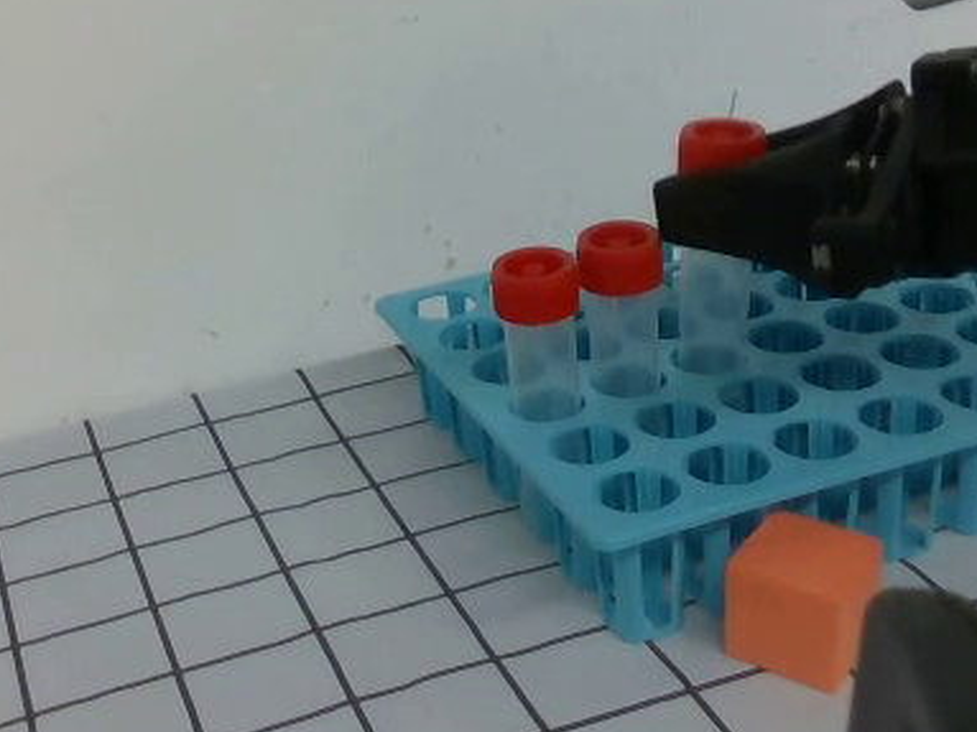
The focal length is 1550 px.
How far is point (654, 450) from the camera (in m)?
0.508
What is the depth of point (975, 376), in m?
0.537
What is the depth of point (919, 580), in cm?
51.5
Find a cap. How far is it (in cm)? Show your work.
Pixel: (534, 279)
Opposite edges: (493, 286), (577, 286)
Apparent size = 577 - 493 = 84 px
Real size ≈ 2.8 cm
Distance from the camera = focal length × real size / apparent size = 1550 × 2.8 / 84 = 51.7 cm
